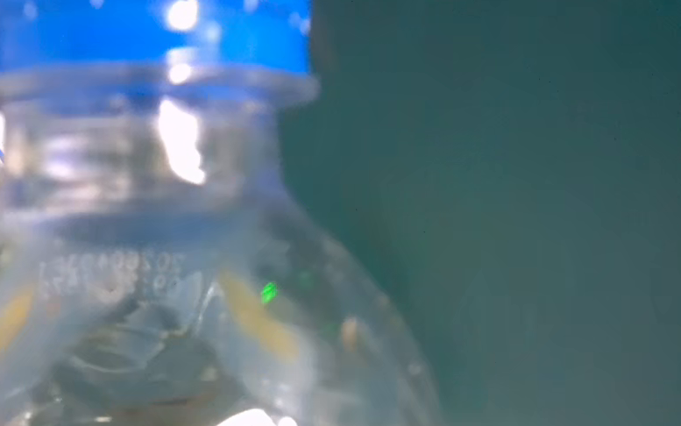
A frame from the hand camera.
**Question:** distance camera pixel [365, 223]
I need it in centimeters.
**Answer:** 34.9 cm

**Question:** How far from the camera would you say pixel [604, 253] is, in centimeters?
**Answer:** 36.9 cm

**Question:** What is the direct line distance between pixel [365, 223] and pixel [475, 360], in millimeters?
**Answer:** 85 mm

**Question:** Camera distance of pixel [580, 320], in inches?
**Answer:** 13.7 in

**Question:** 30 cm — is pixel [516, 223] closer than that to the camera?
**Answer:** no

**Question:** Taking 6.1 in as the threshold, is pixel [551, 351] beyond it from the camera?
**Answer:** yes

